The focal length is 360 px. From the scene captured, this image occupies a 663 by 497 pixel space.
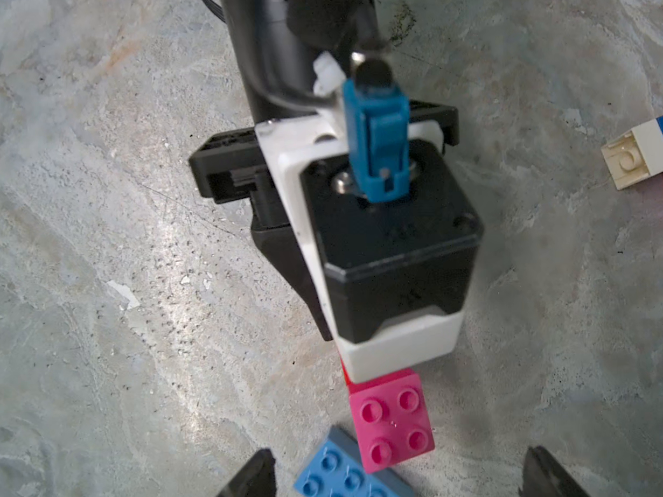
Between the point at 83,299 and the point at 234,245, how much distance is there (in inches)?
3.59

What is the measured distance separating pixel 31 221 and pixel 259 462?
23.5cm

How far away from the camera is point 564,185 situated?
0.231m

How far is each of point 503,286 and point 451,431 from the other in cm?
9.4

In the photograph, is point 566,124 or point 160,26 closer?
point 566,124

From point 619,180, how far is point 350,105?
25.9cm

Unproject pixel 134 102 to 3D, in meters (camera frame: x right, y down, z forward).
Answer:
(-0.120, -0.086, 0.256)

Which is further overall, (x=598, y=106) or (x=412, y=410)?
(x=598, y=106)

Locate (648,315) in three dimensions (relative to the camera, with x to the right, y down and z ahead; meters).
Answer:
(0.221, 0.044, 0.219)

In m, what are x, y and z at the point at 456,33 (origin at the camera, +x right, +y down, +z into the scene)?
(0.089, -0.140, 0.247)

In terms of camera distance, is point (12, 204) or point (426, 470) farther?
point (12, 204)

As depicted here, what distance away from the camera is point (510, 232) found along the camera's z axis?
23.0 cm

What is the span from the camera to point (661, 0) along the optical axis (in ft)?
0.782

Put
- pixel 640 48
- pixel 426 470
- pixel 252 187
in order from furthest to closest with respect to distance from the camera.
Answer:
pixel 640 48 → pixel 426 470 → pixel 252 187

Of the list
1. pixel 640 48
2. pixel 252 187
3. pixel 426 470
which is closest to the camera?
pixel 252 187

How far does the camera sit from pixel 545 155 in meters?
0.234

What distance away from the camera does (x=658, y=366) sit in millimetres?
215

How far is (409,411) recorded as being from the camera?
146mm

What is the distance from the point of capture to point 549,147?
23.4cm

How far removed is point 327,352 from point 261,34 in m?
0.163

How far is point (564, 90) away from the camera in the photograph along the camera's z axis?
237 millimetres

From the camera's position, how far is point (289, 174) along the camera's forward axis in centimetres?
8.2

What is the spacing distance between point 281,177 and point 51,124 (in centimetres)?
24.2
